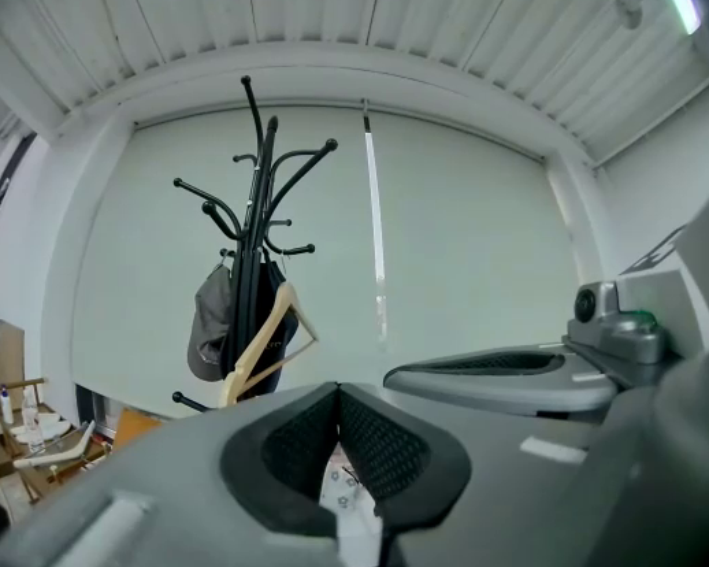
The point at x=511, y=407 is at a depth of 5.6 centimeters.
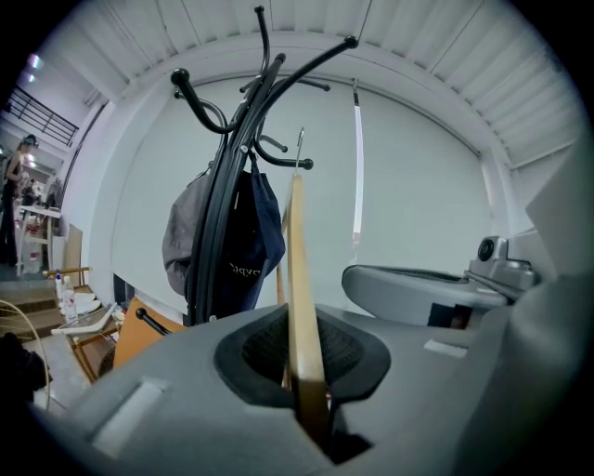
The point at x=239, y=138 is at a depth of 18.0 centimeters.
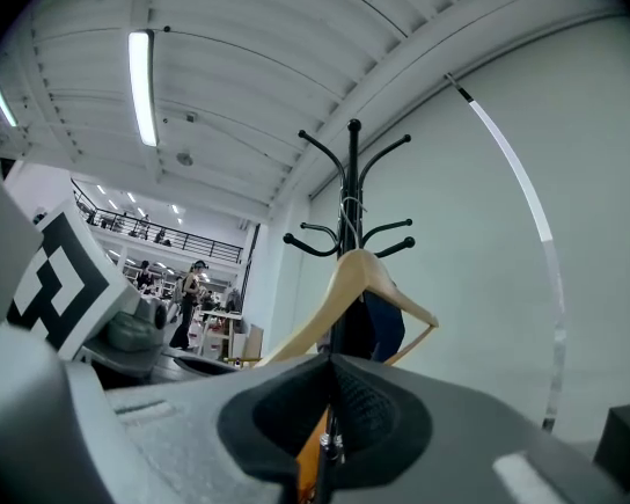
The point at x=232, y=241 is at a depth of 456.3 centimeters.
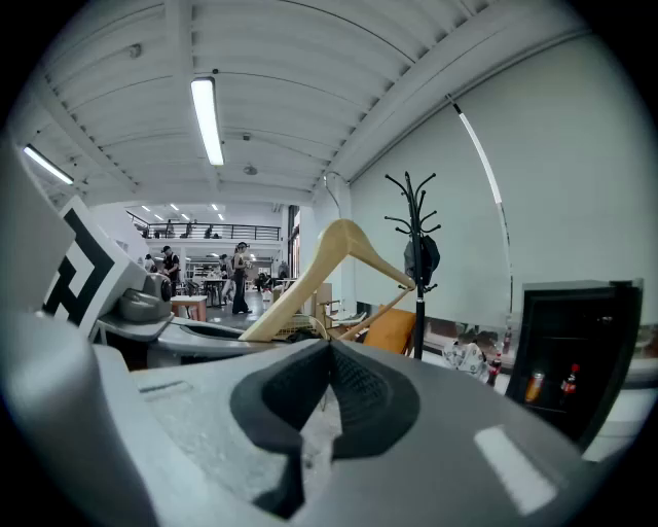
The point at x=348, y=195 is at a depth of 235.6 centimeters.
